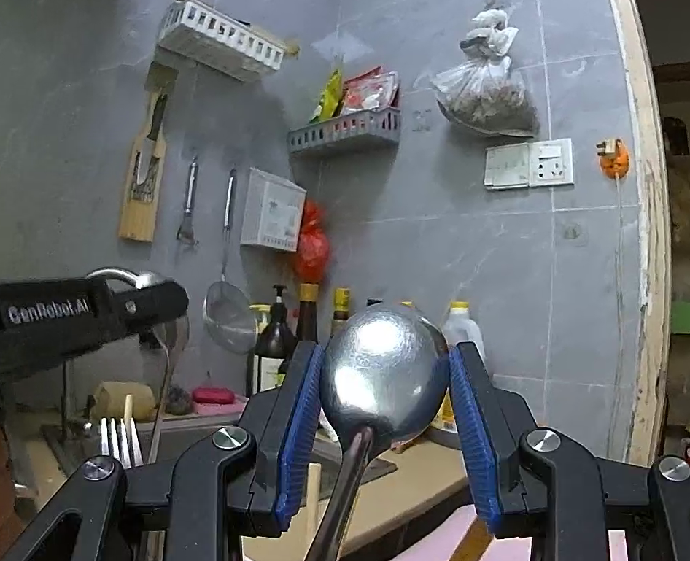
How far is the spot at pixel (235, 257) from where the picture was taken? Roughly is fine.
=> About 94 centimetres.
Could you estimate how far the spot at pixel (652, 338) is from the camera? Roughly is fine.
=> About 60 centimetres.
Does the spot at pixel (251, 247) or the spot at pixel (417, 384) sit farther from the camera?
=> The spot at pixel (251, 247).
Which lies at a shorter distance from the camera: the spot at pixel (594, 339) or the spot at pixel (216, 317)?
=> The spot at pixel (594, 339).
Would you say the spot at pixel (547, 178) sits under 140 centimetres away from the camera? Reply YES or NO.
=> YES.
